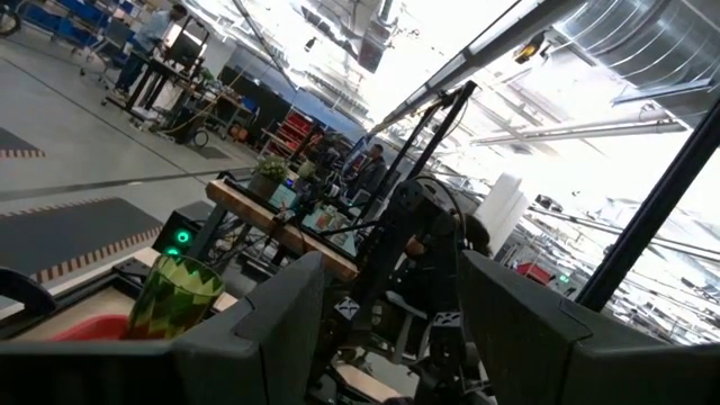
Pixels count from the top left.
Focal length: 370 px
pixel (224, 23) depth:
18.3 ft
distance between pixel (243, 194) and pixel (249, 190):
0.3 ft
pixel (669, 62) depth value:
7.0 ft
